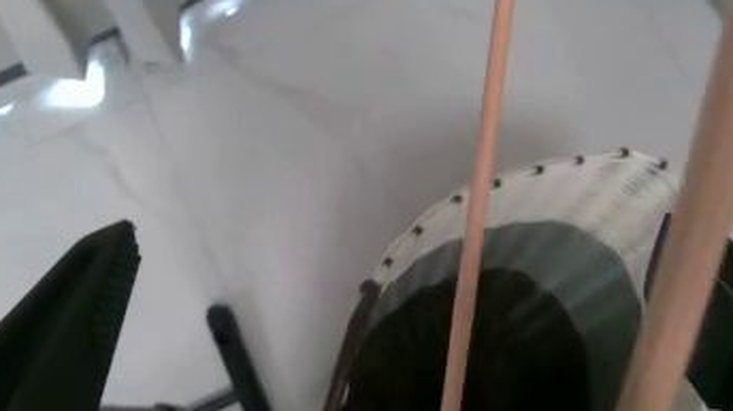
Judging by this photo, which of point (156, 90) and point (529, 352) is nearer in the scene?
point (529, 352)

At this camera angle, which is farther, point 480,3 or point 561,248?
point 480,3

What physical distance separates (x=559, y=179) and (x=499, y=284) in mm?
291

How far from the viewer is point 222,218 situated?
1.055 metres

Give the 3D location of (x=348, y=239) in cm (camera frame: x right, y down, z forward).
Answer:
(-2.9, 5.3, 104.7)

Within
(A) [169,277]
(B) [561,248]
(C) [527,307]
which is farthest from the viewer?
(A) [169,277]

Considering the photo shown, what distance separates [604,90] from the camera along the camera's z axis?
1129mm

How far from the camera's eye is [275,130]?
1097 millimetres

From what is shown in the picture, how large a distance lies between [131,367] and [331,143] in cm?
45.7

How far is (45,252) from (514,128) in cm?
75.9

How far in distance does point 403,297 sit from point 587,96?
0.517 m

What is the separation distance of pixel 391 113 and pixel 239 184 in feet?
0.868

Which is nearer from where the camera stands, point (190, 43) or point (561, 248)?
point (561, 248)

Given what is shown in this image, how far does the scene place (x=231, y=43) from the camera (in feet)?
3.727

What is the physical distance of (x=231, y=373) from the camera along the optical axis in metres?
0.955

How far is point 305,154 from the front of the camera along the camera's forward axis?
108.7 cm

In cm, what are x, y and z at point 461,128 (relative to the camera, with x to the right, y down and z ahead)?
(14.9, -12.0, 110.6)

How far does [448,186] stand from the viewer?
3.539ft

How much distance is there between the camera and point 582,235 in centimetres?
73.8

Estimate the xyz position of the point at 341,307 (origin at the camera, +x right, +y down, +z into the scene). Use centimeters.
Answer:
(-3.8, 15.3, 101.6)

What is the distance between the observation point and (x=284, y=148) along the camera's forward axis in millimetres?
1088

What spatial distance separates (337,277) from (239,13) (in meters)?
0.471

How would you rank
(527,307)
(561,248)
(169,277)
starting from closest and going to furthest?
1. (561,248)
2. (527,307)
3. (169,277)
